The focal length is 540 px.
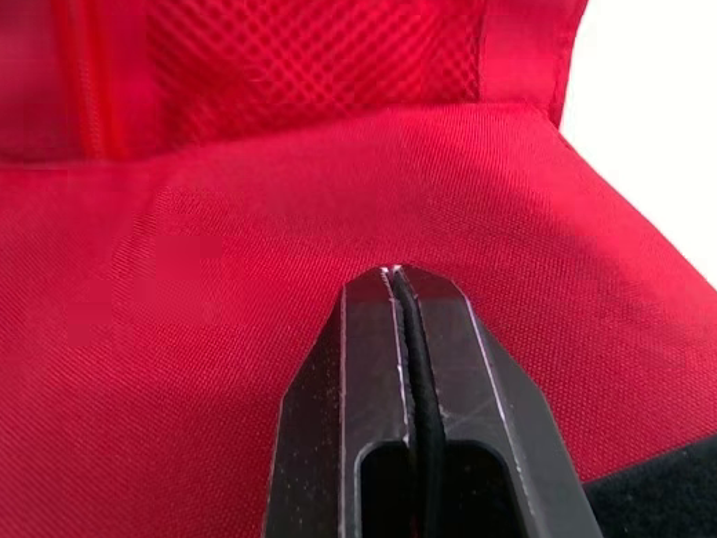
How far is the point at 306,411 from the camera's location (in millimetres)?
62

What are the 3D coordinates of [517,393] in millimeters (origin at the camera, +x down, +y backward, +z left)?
(15, -64, -19)

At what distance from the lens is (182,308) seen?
98 millimetres

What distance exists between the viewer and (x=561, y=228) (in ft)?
0.366

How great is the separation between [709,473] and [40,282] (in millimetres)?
117

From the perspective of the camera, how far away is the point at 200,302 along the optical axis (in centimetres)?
9.9

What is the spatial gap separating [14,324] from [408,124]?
0.091m

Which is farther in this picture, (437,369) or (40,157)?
(40,157)

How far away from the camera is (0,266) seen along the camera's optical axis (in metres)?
0.100

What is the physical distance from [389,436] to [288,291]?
0.161ft

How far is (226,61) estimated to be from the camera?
0.116 metres

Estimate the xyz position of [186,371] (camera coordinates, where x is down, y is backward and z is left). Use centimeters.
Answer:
(1.7, -9.0, 2.9)

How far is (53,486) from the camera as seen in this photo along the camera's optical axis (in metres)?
0.078

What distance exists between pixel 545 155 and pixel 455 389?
0.083 m

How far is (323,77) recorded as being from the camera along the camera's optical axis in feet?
0.401

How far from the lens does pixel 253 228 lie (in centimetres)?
10.9

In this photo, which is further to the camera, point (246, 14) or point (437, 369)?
point (246, 14)

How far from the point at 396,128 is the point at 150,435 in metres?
0.083

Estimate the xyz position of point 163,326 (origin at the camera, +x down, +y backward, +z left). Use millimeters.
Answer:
(10, -95, 35)

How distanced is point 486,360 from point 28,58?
10.8cm
